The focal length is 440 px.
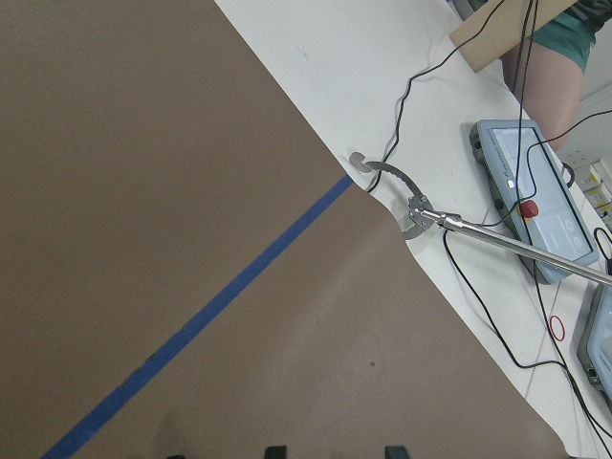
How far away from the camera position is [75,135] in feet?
0.921

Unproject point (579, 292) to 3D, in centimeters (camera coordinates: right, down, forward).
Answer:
(49.7, 11.0, 80.9)

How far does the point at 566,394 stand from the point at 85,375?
0.694m

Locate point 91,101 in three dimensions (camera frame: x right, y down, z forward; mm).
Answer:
(-143, -86, 294)

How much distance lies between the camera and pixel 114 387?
245 millimetres

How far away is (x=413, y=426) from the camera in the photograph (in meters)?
0.354

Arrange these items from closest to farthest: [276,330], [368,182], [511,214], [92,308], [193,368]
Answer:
[92,308] → [193,368] → [276,330] → [368,182] → [511,214]

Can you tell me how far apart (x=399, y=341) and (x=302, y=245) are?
0.118 metres

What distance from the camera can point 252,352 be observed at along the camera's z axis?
0.979 ft

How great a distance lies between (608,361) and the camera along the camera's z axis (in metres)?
0.730

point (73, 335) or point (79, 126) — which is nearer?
point (73, 335)

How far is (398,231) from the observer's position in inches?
16.44

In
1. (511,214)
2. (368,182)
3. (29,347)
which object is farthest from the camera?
(511,214)

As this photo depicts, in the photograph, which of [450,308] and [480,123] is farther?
[480,123]

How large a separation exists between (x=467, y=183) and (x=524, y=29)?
0.326m

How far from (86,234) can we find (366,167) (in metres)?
0.387

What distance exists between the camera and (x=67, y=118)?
0.282 m

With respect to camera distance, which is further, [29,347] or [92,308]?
[92,308]

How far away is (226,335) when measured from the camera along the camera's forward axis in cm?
29.2

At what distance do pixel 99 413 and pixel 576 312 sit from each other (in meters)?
0.794

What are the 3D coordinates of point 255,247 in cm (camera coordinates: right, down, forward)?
(-3.7, 1.1, 32.8)

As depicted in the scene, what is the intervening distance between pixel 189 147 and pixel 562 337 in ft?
2.237

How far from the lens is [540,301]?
707mm
